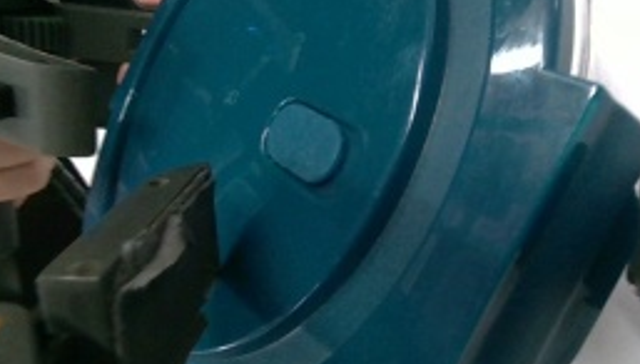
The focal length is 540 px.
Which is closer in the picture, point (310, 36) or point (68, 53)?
point (310, 36)

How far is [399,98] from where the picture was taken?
76mm

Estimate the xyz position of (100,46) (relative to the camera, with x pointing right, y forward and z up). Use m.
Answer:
(-0.083, 0.215, 0.052)

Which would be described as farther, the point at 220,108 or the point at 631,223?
the point at 220,108

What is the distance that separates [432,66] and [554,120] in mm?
18

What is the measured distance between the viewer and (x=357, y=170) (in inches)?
3.09

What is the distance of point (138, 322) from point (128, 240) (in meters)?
0.010

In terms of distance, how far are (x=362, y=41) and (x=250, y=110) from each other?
3.3 cm

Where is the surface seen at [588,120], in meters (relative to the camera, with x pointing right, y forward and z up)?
(0.034, 0.065, 0.008)

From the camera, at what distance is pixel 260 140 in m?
0.101

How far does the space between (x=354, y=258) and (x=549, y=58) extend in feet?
0.122

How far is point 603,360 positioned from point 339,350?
6.8 cm

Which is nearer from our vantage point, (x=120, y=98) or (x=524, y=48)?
(x=524, y=48)

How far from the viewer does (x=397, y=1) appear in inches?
3.76

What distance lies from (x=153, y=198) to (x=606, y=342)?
3.92 inches

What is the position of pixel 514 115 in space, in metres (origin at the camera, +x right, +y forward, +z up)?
(0.024, 0.064, 0.008)

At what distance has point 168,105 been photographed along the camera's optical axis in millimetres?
157

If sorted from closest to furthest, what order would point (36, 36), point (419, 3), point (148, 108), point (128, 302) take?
point (128, 302) < point (419, 3) < point (148, 108) < point (36, 36)

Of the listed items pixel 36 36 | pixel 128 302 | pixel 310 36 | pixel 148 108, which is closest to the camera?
pixel 128 302

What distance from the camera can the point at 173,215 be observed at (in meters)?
0.081

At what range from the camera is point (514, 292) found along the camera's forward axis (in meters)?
0.071

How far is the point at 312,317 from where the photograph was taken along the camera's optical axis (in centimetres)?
8.5

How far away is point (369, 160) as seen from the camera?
77mm
